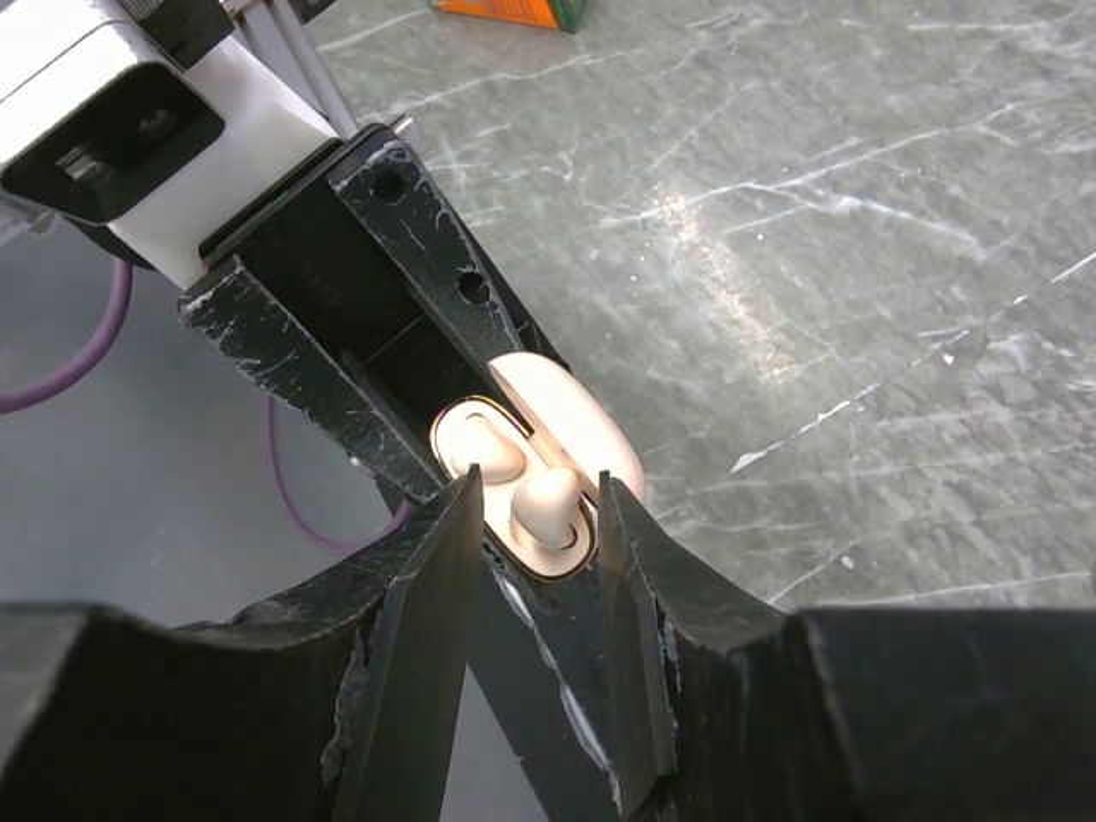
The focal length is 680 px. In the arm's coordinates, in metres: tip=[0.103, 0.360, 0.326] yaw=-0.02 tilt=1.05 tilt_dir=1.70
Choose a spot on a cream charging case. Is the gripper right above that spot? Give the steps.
Cream charging case: pixel (572, 440)
Where the gripper would land: (544, 491)
Error right in the picture ≈ 0.006 m
Error up in the picture ≈ 0.012 m
Picture right, in the arm's axes = (cos(yaw), sin(yaw)) = (cos(-0.02), sin(-0.02)) = (1.000, -0.020)
Picture up, in the arm's axes = (-sin(yaw), cos(yaw)) = (0.020, 1.000)
Move = error right × picture right + error up × picture up = 0.006 × (1.000, -0.020) + 0.012 × (0.020, 1.000) = (0.006, 0.012) m
Target = tip + move = (0.103, 0.360) + (0.006, 0.012) = (0.109, 0.372) m
Length of the move = √(0.006² + 0.012²) = 0.013 m
Lined up (within 0.02 m)? 0.013 < 0.02, so yes
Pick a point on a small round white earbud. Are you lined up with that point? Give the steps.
Small round white earbud: pixel (482, 444)
Where the gripper would land: (544, 491)
Error right in the picture ≈ -0.017 m
Error up in the picture ≈ 0.012 m
Picture right, in the arm's axes = (cos(yaw), sin(yaw)) = (cos(-0.02), sin(-0.02)) = (1.000, -0.020)
Picture up, in the arm's axes = (-sin(yaw), cos(yaw)) = (0.020, 1.000)
Move = error right × picture right + error up × picture up = -0.017 × (1.000, -0.020) + 0.012 × (0.020, 1.000) = (-0.017, 0.012) m
Target = tip + move = (0.103, 0.360) + (-0.017, 0.012) = (0.086, 0.372) m
Length of the move = √((-0.017)² + 0.012²) = 0.021 m
Lined up (within 0.02 m)? 0.021 ≥ 0.02, so no
